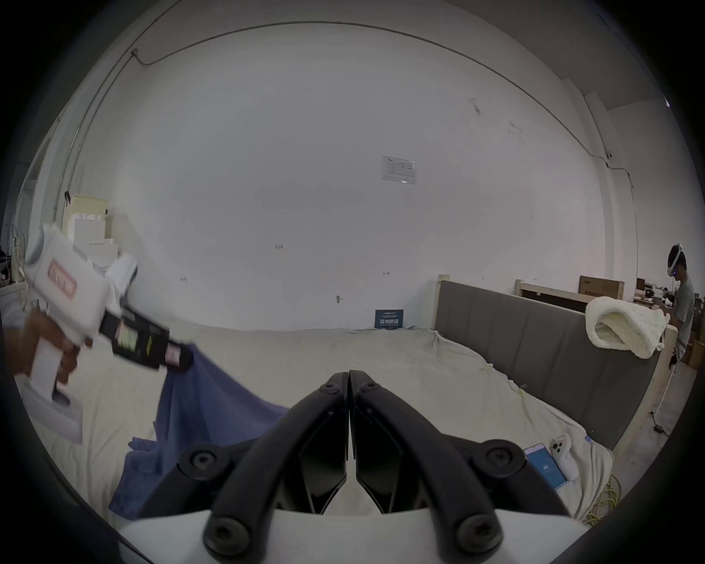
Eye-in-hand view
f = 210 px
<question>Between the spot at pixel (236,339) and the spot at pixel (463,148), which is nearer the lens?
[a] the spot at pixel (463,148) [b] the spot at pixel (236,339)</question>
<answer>[b] the spot at pixel (236,339)</answer>
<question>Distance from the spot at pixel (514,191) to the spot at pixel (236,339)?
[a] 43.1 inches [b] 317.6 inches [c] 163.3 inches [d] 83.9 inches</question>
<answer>[d] 83.9 inches</answer>
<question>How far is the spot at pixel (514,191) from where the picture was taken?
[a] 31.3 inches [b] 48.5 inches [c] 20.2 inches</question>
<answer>[b] 48.5 inches</answer>
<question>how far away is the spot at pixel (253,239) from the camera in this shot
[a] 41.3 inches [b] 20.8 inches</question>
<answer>[a] 41.3 inches</answer>
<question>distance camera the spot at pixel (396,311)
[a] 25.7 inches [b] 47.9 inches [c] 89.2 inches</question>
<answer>[b] 47.9 inches</answer>
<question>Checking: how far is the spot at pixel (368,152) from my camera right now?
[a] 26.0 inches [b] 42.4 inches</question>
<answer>[b] 42.4 inches</answer>
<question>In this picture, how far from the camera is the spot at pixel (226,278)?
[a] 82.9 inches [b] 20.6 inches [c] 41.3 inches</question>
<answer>[c] 41.3 inches</answer>
